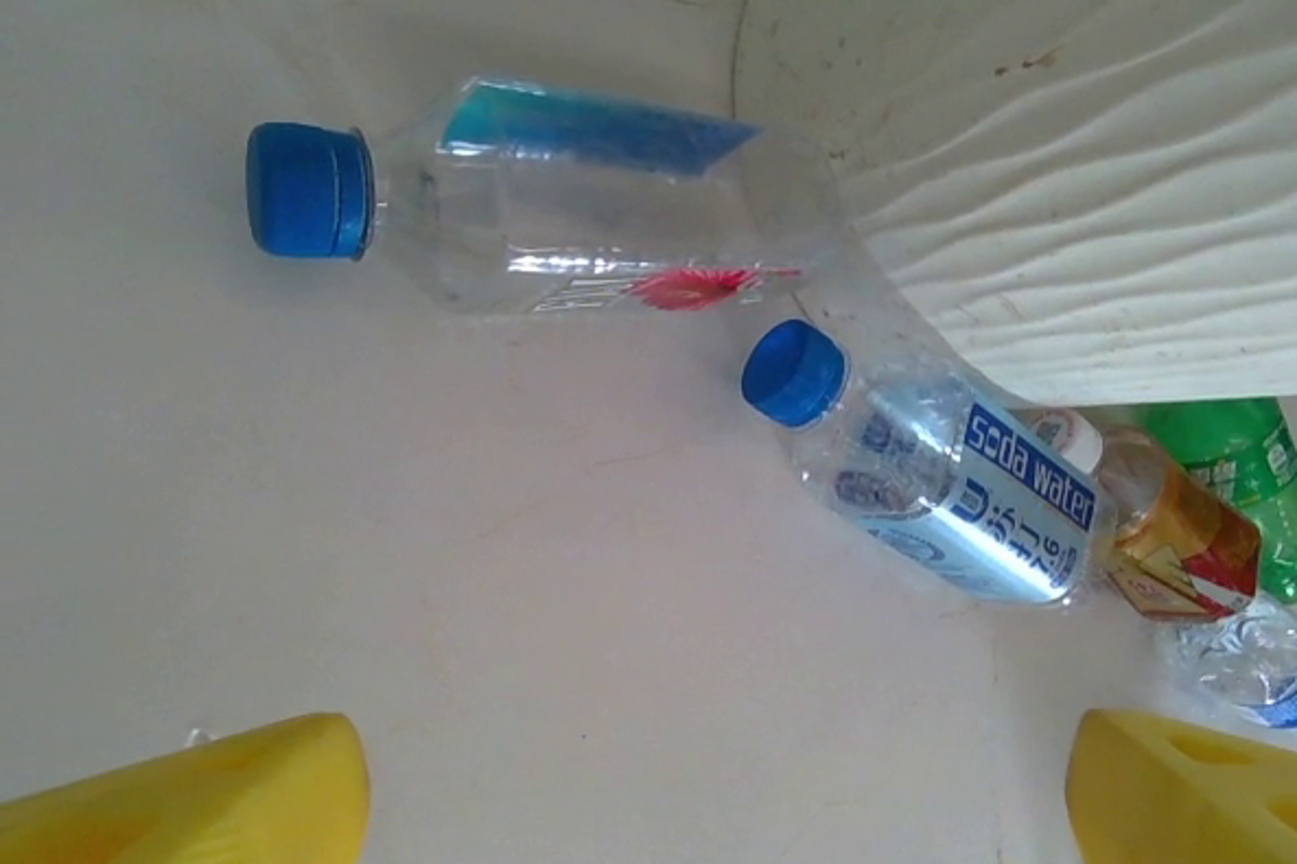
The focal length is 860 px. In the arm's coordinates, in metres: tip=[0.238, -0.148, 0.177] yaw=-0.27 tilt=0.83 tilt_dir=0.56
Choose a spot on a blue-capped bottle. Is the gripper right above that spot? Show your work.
Blue-capped bottle: pixel (902, 442)
Spot straight below the gripper: (347, 640)
Error right in the picture ≈ 0.156 m
Error up in the picture ≈ 0.057 m
Picture right, in the arm's axes = (cos(yaw), sin(yaw)) = (cos(-0.27), sin(-0.27)) = (0.964, -0.267)
Picture up, in the arm's axes = (-sin(yaw), cos(yaw)) = (0.267, 0.964)
Move = error right · picture right + error up · picture up = 0.156 · (0.964, -0.267) + 0.057 · (0.267, 0.964) = (0.166, 0.013) m
New position = tip + move = (0.238, -0.148) + (0.166, 0.013) = (0.404, -0.135) m
Distance to move = √(0.166² + 0.013²) = 0.167 m
Lined up (within 0.02 m)? 0.167 ≥ 0.02, so no
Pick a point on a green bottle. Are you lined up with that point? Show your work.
Green bottle: pixel (1236, 449)
Spot straight below the gripper: (347, 640)
Error right in the picture ≈ 0.384 m
Error up in the picture ≈ 0.068 m
Picture right, in the arm's axes = (cos(yaw), sin(yaw)) = (cos(-0.27), sin(-0.27)) = (0.964, -0.267)
Picture up, in the arm's axes = (-sin(yaw), cos(yaw)) = (0.267, 0.964)
Move = error right · picture right + error up · picture up = 0.384 · (0.964, -0.267) + 0.068 · (0.267, 0.964) = (0.388, -0.037) m
New position = tip + move = (0.238, -0.148) + (0.388, -0.037) = (0.626, -0.185) m
Distance to move = √(0.388² + (-0.037)²) = 0.390 m
Lined up (within 0.02 m)? 0.390 ≥ 0.02, so no
